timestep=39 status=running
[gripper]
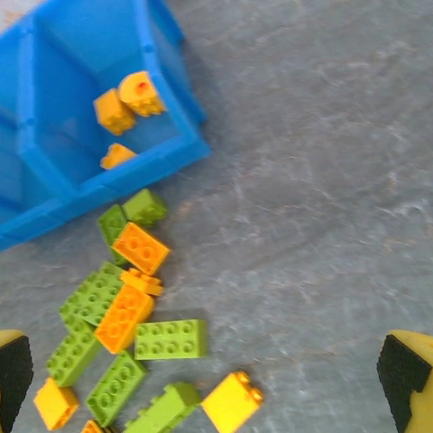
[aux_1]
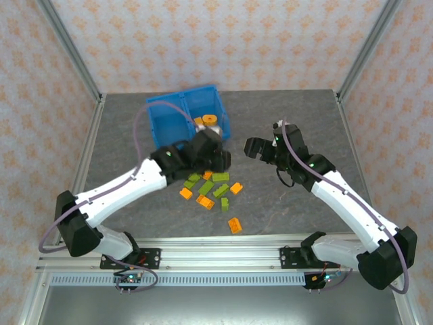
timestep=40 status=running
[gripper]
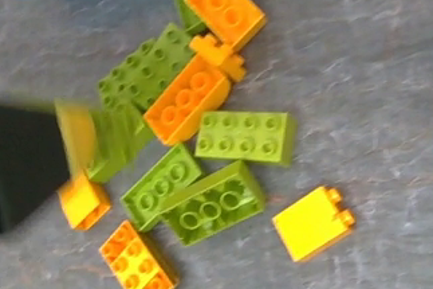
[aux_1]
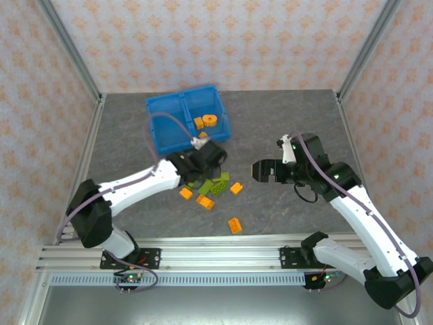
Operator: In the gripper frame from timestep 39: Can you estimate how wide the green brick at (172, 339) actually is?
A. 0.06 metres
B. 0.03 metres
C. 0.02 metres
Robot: B.
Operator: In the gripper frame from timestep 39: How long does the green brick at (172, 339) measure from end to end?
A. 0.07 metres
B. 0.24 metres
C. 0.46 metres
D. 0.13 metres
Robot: A.
